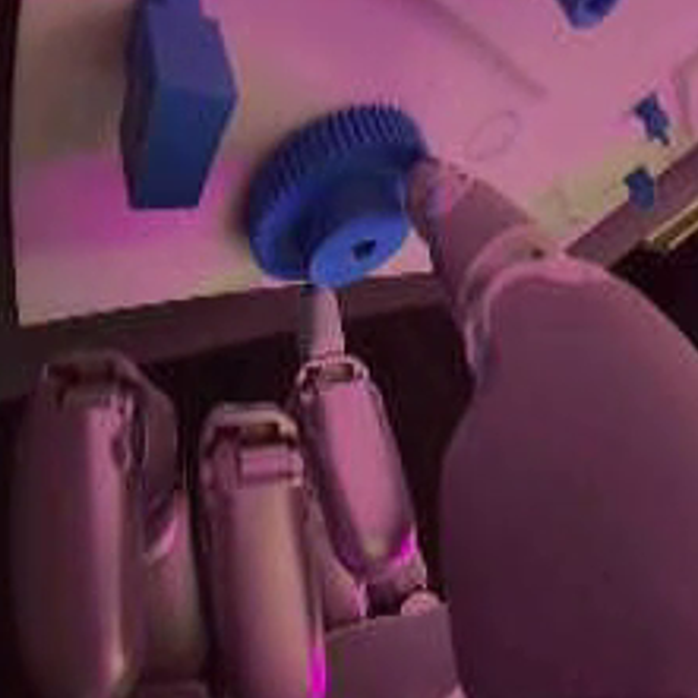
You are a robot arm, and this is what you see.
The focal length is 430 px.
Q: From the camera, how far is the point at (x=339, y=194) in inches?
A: 4.7 inches
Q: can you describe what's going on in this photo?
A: a robotic hand is reaching toward a pale surface, with its thumb and a finger on a round blue toothed part. a chunky blue piece stands to the left, and a few smaller blue bits are off to the right. everything has a pink-purple tint from the lighting.
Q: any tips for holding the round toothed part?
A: pinch it gently on opposite sides of the hub and keep it steady as you lift.
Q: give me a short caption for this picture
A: robot hand gripping a blue gear
